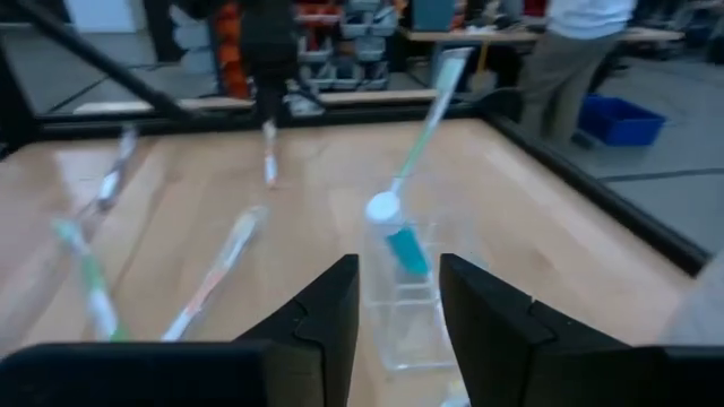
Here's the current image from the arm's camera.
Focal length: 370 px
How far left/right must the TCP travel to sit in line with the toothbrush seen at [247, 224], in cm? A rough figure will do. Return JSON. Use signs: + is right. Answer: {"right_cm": -13}
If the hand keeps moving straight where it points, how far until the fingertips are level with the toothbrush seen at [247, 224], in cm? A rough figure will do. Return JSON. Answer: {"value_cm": 24}
